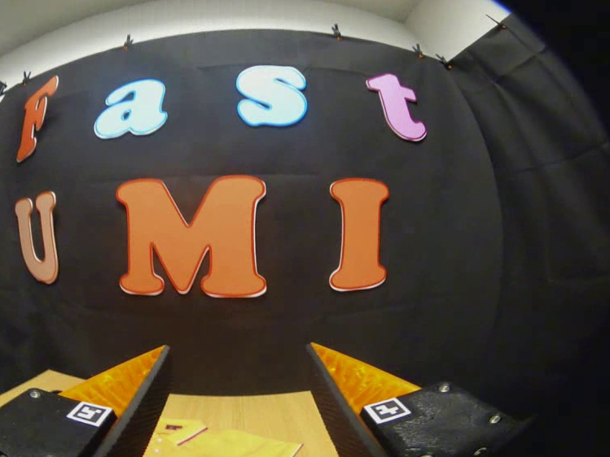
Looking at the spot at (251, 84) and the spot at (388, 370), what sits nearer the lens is the spot at (251, 84).
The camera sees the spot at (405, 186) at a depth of 670 mm.
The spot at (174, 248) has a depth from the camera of 520 mm.
